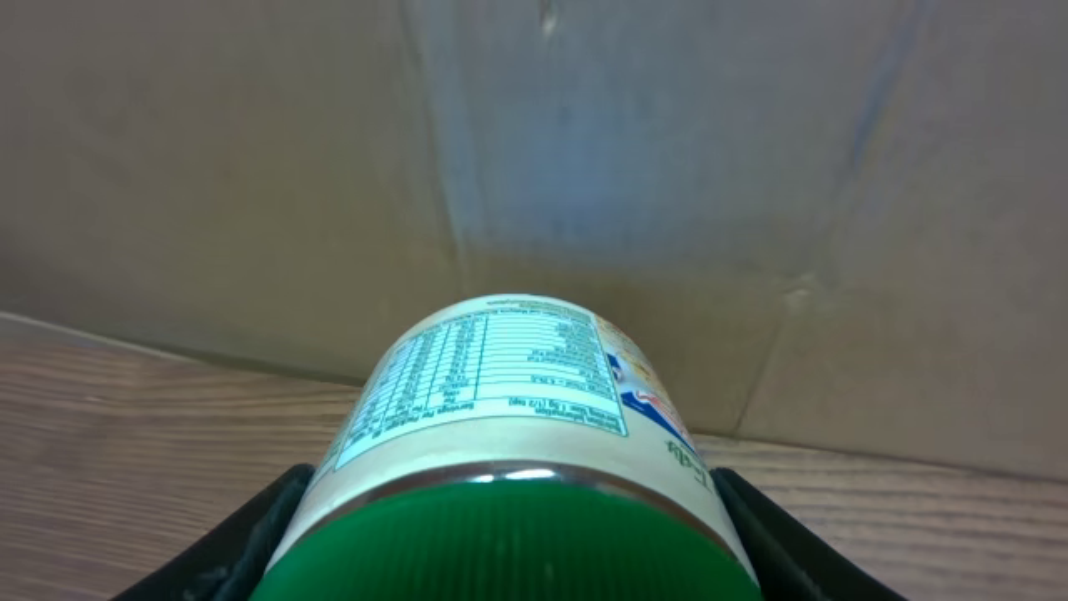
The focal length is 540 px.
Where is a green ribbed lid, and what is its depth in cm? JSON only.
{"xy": [536, 540], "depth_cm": 5.8}
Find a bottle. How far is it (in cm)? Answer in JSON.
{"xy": [509, 484], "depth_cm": 6.4}
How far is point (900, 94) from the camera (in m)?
0.16
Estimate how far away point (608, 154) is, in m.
0.19
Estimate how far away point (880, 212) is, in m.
0.18
